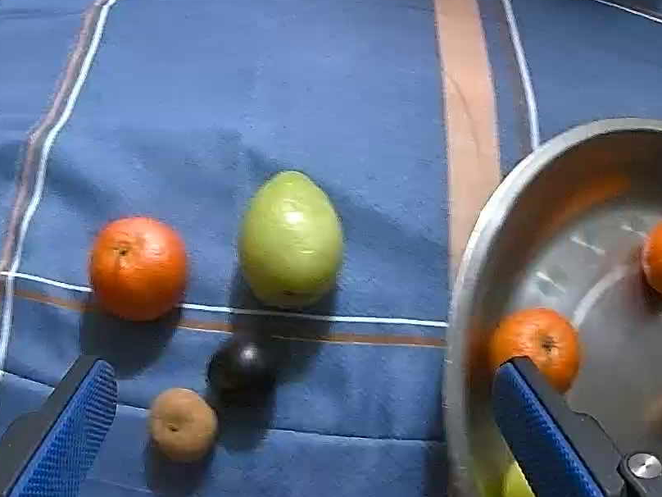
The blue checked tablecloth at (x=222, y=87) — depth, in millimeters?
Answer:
237 mm.
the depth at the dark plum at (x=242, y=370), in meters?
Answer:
0.166 m.
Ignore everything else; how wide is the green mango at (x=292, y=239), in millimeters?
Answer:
37 mm.
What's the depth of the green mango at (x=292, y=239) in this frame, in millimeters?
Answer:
171 mm.
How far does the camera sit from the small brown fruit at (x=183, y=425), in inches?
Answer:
6.2 in.
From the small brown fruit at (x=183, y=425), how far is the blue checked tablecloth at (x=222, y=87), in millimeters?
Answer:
156 mm.
